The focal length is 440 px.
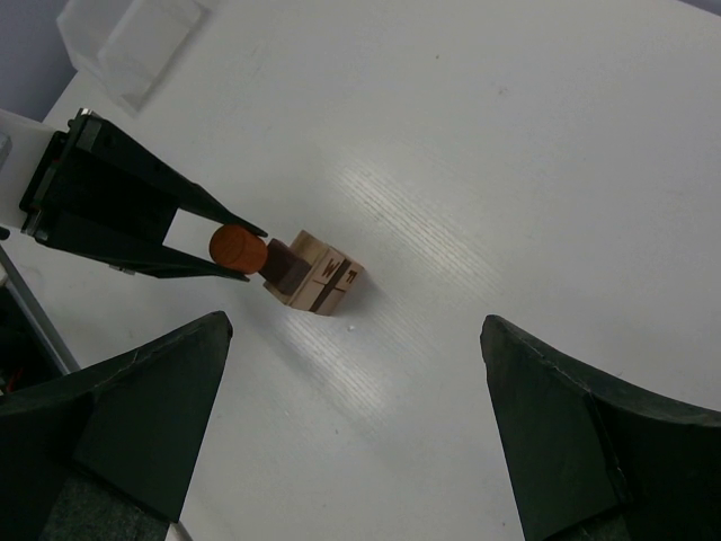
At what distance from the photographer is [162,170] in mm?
278

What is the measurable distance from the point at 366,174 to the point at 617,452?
0.420 metres

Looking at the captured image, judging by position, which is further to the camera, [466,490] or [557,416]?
[466,490]

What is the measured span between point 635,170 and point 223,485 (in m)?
0.495

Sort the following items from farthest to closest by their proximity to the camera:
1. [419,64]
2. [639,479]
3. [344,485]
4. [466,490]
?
[419,64]
[344,485]
[466,490]
[639,479]

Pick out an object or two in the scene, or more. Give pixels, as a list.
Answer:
- clear plastic box [135, 45]

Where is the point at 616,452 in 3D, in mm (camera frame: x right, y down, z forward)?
(38, 28, 67)

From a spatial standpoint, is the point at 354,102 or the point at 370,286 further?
the point at 354,102

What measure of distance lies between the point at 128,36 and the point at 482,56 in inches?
16.90

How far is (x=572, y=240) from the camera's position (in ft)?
1.254

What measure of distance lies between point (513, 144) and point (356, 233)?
174 mm

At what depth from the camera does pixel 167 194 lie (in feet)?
0.940

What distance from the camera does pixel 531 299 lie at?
386 millimetres

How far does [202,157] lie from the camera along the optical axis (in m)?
0.549

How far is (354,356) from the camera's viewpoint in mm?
432

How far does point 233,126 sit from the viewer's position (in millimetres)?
541

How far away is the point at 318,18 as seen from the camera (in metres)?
0.527

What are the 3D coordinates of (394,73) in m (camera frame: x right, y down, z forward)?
(0.027, -0.210, 0.476)
